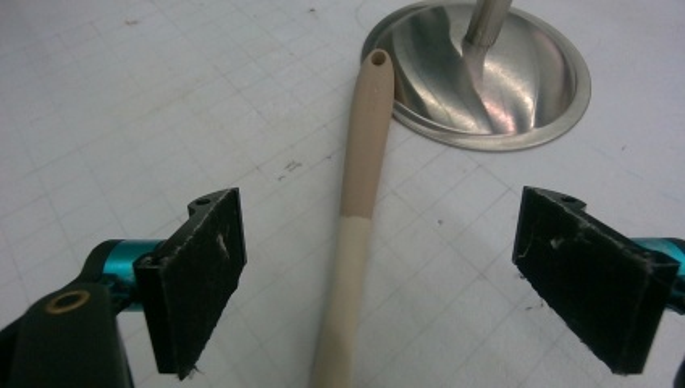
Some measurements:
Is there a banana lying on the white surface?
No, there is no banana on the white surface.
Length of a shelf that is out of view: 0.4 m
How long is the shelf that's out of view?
The shelf is 0.4 m long.
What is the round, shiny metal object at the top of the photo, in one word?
Base
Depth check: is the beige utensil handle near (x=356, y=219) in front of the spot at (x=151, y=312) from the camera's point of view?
No
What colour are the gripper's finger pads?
Black
